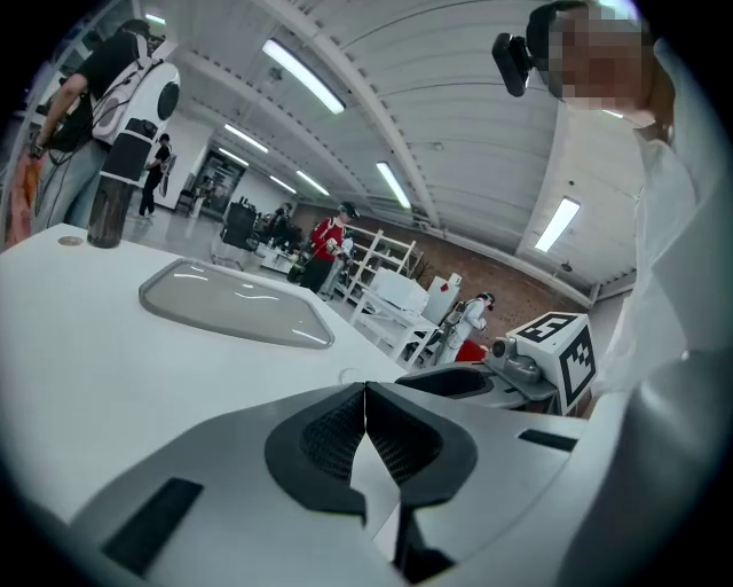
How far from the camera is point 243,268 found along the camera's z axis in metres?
2.658

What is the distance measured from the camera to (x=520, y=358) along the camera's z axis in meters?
0.132

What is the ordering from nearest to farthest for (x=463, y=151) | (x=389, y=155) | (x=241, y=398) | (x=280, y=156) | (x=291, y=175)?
(x=241, y=398) → (x=463, y=151) → (x=389, y=155) → (x=280, y=156) → (x=291, y=175)

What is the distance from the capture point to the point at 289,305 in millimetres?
432

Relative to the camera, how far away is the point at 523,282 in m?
2.848

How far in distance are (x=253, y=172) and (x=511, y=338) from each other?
6.963 meters

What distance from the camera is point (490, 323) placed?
3.105m

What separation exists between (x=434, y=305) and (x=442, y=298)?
20.5 centimetres

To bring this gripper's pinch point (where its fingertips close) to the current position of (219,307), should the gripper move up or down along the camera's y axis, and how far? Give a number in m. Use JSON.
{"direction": "up", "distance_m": 0.032}

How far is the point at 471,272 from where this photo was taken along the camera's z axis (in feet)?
11.420

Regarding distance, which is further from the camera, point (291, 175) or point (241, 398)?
point (291, 175)

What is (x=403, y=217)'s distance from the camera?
4129 millimetres

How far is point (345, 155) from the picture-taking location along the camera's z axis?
122.33 inches

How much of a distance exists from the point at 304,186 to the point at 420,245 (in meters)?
4.160

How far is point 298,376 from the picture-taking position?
9.16 inches

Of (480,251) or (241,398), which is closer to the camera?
(241,398)

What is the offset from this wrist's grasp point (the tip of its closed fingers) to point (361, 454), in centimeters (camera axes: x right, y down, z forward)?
(-1.4, 13.1, 4.9)

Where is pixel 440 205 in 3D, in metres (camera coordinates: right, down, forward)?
(1.597, -1.940, 3.329)

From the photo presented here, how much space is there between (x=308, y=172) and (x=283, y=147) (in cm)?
105.3

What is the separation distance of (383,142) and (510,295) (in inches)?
146.64

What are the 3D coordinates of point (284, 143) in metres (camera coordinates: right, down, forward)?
(-2.112, -3.934, 3.387)

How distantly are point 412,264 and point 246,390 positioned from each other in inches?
171.43

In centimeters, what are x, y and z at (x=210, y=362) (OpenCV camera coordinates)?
(-19.0, 8.2, 16.1)

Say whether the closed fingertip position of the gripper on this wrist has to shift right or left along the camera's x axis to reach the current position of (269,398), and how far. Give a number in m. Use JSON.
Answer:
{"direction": "left", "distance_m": 0.122}

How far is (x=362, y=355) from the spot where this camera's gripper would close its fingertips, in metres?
0.305

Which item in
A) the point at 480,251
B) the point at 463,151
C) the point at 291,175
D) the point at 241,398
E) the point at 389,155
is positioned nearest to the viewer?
the point at 241,398

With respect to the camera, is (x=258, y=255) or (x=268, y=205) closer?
(x=258, y=255)
